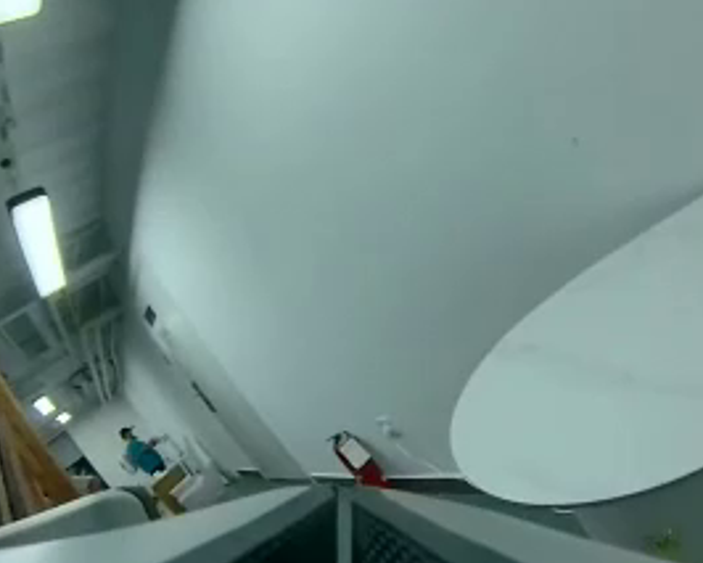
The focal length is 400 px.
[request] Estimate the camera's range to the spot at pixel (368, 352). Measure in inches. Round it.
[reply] ~60 inches
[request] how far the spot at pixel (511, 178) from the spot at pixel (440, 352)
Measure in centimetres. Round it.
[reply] ~63 centimetres
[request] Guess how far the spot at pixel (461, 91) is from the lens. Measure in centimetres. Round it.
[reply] ~84 centimetres
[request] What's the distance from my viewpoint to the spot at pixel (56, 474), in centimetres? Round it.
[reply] ~187 centimetres
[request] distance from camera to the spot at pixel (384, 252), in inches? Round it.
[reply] ~48 inches
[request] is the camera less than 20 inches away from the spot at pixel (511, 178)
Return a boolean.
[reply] False
